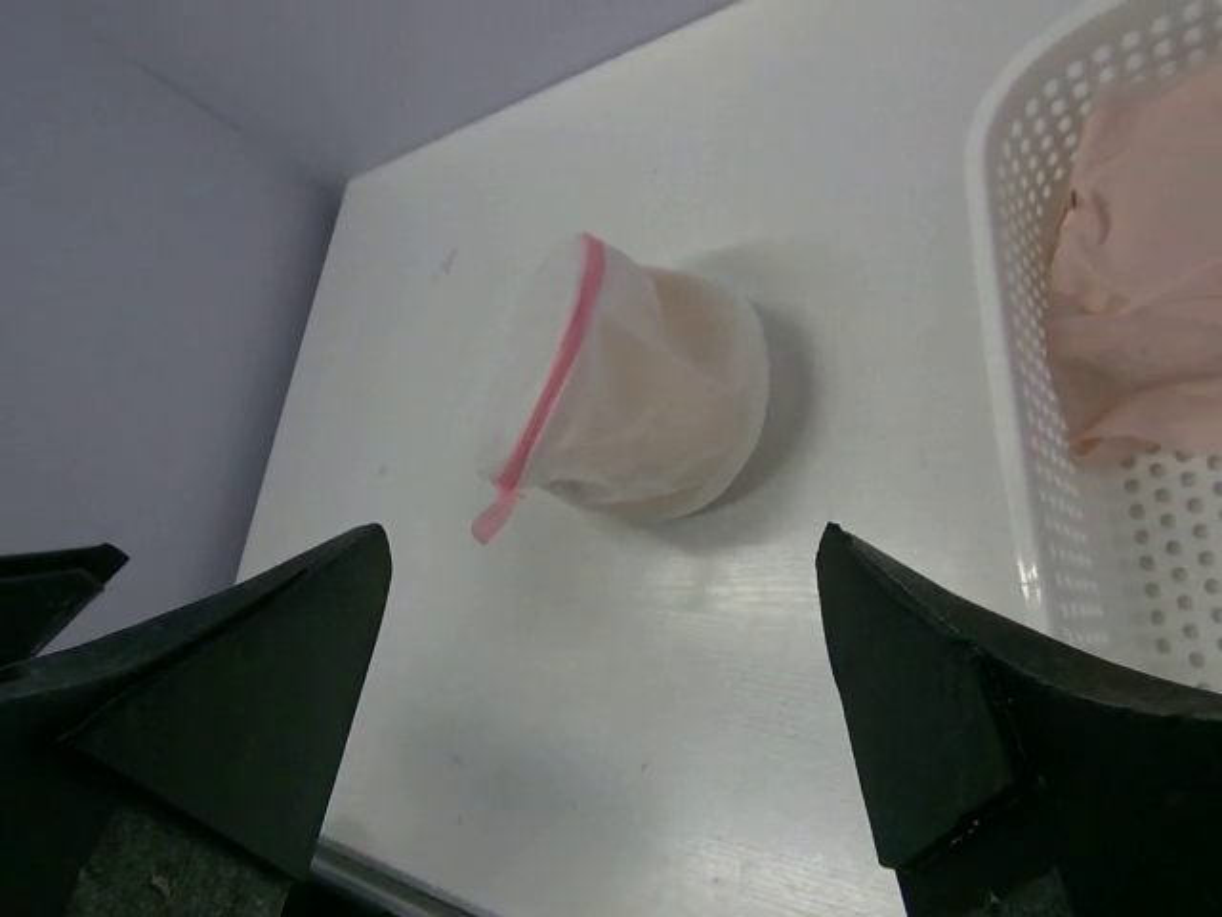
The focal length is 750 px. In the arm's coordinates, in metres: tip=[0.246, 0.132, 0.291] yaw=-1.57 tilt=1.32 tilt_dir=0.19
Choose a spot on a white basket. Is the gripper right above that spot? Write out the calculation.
White basket: at (1117, 545)
Where the gripper would land: (971, 669)
Gap right in the picture ≈ 0.072 m
Gap up in the picture ≈ 0.050 m
Picture right, in the arm's axes = (cos(yaw), sin(yaw)) = (cos(-1.57), sin(-1.57)) = (0.001, -1.000)
Picture up, in the arm's axes = (-sin(yaw), cos(yaw)) = (1.000, 0.001)
Move = gap right · picture right + gap up · picture up = 0.072 · (0.001, -1.000) + 0.050 · (1.000, 0.001) = (0.050, -0.072) m
New position = tip + move = (0.246, 0.132) + (0.050, -0.072) = (0.296, 0.060) m
Length of the move = √(0.050² + (-0.072)²) = 0.088 m
Lined up (within 0.02 m)? 0.088 ≥ 0.02, so no
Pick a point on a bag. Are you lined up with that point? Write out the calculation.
Bag: at (631, 390)
Where the gripper would land: (971, 669)
Gap right in the picture ≈ -0.125 m
Gap up in the picture ≈ 0.144 m
Picture right, in the arm's axes = (cos(yaw), sin(yaw)) = (cos(-1.57), sin(-1.57)) = (0.001, -1.000)
Picture up, in the arm's axes = (-sin(yaw), cos(yaw)) = (1.000, 0.001)
Move = gap right · picture right + gap up · picture up = -0.125 · (0.001, -1.000) + 0.144 · (1.000, 0.001) = (0.144, 0.125) m
New position = tip + move = (0.246, 0.132) + (0.144, 0.125) = (0.390, 0.257) m
Length of the move = √(0.144² + 0.125²) = 0.191 m
Lined up (within 0.02 m)? 0.191 ≥ 0.02, so no
